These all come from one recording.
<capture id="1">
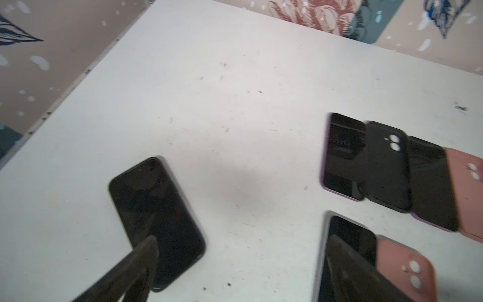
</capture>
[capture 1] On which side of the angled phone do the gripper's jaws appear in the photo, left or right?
Left.

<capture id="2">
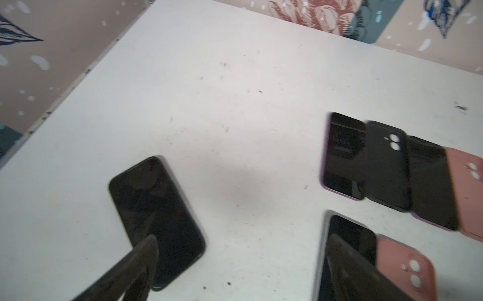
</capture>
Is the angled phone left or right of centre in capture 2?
Right.

